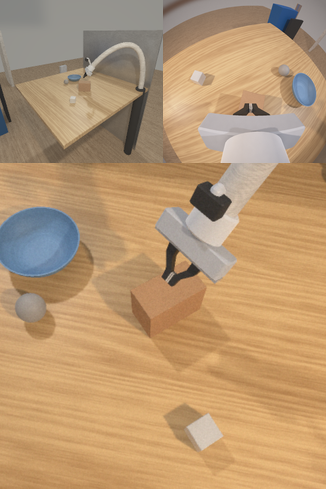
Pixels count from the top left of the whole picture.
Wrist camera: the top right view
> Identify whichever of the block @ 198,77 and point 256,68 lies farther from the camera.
point 256,68
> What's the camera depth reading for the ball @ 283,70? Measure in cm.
31.6 cm
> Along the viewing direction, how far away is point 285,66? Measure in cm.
31.6 cm
